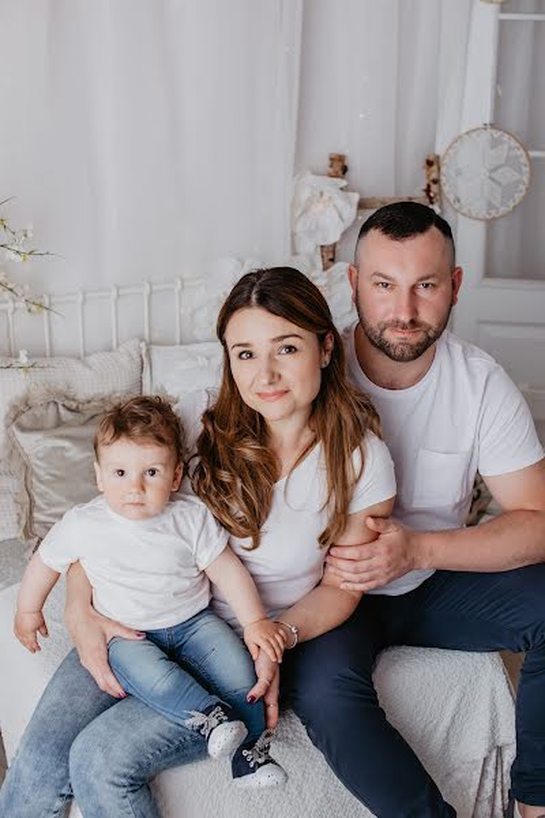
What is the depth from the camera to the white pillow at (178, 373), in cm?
268.4
